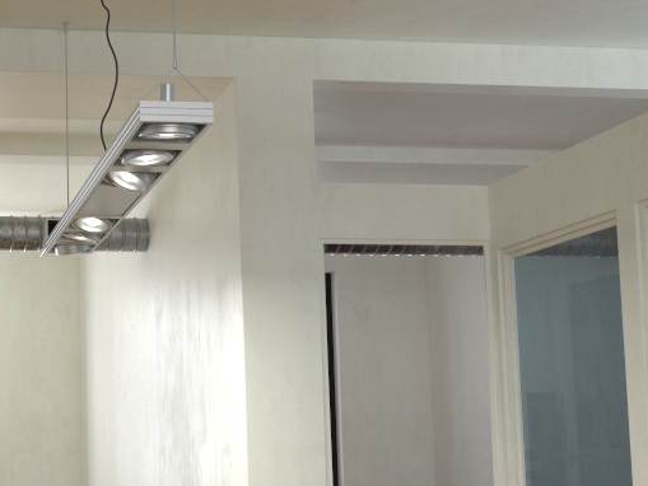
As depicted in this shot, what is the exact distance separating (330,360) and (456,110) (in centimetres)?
592

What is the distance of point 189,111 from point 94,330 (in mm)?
8945

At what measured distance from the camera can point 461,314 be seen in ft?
49.3

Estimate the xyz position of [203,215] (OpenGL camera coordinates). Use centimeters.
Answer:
(-90, 22, -869)

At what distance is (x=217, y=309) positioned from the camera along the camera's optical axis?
27.1 ft

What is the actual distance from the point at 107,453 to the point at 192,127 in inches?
325

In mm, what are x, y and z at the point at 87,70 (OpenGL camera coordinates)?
(-1570, 1177, -7606)

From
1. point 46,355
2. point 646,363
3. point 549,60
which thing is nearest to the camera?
point 646,363

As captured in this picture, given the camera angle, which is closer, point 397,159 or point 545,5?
point 545,5

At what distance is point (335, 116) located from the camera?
1015 cm

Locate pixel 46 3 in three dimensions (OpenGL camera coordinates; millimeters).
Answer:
(-1736, 1540, -7140)

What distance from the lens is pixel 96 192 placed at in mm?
5641

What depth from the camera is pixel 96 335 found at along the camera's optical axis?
13.0 metres

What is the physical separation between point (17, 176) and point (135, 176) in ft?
21.1

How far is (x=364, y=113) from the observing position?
400 inches

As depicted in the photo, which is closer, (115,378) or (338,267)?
(115,378)

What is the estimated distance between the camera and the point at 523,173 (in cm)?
806

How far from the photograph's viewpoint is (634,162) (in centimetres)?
700

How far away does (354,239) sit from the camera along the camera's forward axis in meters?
8.08

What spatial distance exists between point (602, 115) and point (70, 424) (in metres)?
7.06

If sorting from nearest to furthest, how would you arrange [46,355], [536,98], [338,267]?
[536,98]
[46,355]
[338,267]

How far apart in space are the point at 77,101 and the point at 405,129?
3.53 m

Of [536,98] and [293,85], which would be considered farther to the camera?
[536,98]
